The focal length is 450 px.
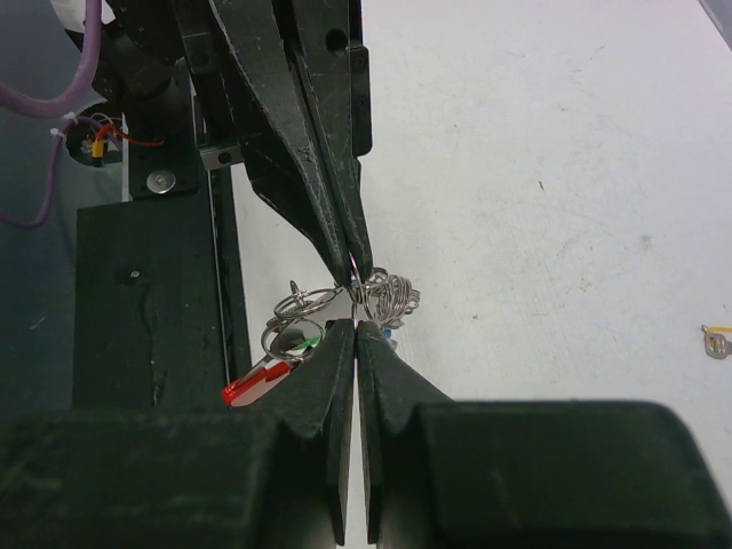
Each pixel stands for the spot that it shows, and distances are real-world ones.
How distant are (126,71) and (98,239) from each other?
0.169 metres

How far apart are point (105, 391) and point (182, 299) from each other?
10.5 cm

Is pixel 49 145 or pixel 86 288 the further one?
pixel 49 145

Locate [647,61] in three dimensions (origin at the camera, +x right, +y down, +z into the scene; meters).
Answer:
(0.391, -0.292, 0.613)

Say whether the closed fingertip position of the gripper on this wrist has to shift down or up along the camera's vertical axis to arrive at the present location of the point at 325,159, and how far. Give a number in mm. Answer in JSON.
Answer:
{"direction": "up", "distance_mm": 58}

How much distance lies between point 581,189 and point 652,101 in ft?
0.620

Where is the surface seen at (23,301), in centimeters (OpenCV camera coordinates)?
(-32.7, 2.7, 42.7)

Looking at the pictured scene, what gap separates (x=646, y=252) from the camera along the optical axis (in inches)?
19.44

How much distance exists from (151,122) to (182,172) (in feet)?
0.193

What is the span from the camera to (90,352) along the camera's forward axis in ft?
1.353

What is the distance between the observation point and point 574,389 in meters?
0.429

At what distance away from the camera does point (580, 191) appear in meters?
0.520

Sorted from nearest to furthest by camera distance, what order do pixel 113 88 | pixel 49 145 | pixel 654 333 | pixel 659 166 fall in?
pixel 113 88
pixel 654 333
pixel 49 145
pixel 659 166

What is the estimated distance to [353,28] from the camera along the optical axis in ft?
0.580

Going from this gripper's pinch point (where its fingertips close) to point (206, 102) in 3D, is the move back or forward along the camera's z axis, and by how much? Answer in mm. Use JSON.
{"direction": "forward", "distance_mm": 43}

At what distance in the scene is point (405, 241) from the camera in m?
0.479

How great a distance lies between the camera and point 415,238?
18.95 inches

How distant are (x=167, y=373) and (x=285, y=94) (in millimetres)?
337

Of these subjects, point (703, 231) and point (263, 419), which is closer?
point (263, 419)

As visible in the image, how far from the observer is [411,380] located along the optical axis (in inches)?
3.64

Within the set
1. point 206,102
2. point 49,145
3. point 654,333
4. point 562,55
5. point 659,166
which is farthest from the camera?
point 562,55

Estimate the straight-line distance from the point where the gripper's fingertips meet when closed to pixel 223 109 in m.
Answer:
0.118

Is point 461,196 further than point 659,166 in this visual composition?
No

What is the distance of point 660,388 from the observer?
1.427 ft

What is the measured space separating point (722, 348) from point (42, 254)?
27.33 inches

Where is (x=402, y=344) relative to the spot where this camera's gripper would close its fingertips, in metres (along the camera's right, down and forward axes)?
(0.040, 0.051, 0.286)

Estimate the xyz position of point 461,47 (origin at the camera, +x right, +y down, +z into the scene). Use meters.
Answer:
(0.131, -0.302, 0.598)
